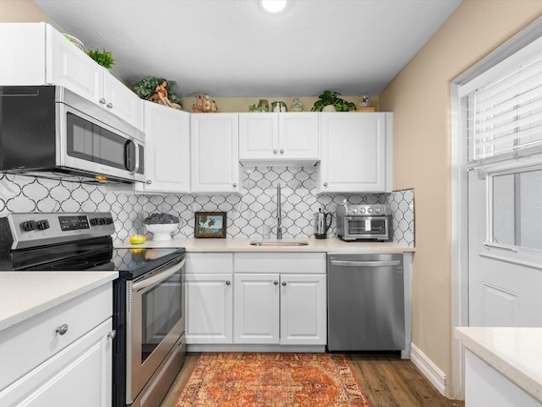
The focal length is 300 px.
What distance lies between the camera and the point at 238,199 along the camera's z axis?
311cm

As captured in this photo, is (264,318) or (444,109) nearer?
(444,109)

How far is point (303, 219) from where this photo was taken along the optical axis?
3.08 m

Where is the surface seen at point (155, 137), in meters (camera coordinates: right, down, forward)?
(-0.96, -0.55, 2.52)

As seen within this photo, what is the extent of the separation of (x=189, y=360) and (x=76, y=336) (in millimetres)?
1423

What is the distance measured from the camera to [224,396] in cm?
192

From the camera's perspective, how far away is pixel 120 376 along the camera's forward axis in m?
1.44

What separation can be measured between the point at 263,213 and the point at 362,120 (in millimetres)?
1317

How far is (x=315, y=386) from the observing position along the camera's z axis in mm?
2004

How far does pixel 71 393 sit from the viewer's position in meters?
1.13

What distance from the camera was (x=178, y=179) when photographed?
269 centimetres

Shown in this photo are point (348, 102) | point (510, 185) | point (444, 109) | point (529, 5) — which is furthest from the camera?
point (348, 102)

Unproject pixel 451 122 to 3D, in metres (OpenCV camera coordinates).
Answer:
(1.14, -0.51, 1.87)

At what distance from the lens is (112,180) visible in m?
2.07

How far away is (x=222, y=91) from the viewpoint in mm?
2955

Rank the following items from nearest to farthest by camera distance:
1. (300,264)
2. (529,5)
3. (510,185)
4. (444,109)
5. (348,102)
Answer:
1. (529,5)
2. (510,185)
3. (444,109)
4. (300,264)
5. (348,102)

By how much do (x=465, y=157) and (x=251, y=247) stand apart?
63.9 inches

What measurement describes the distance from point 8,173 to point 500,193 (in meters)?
2.59

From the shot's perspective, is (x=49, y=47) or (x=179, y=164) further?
(x=179, y=164)

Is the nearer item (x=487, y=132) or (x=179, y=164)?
(x=487, y=132)

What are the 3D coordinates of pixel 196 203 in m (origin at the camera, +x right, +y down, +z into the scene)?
(-0.76, 0.00, 3.09)

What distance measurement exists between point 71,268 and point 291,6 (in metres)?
1.88

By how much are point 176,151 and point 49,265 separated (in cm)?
140
